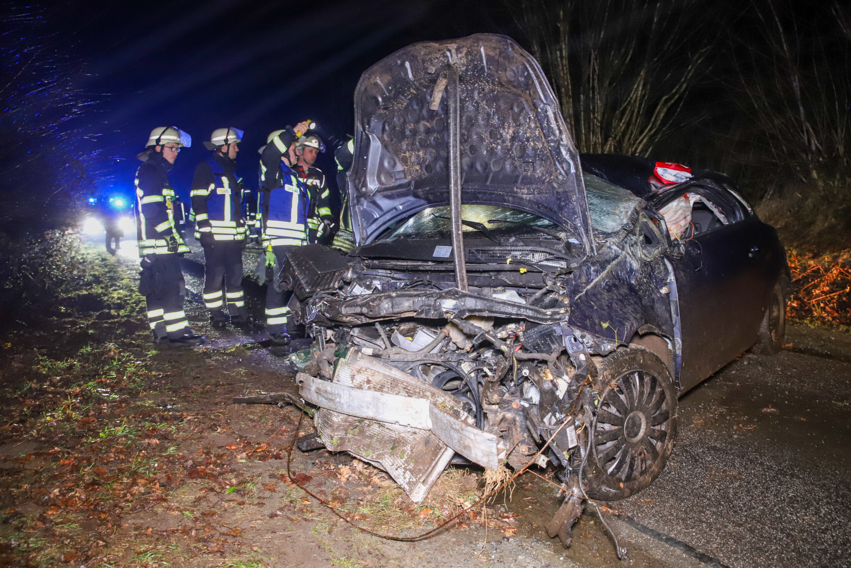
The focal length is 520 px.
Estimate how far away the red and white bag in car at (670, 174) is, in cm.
449.6
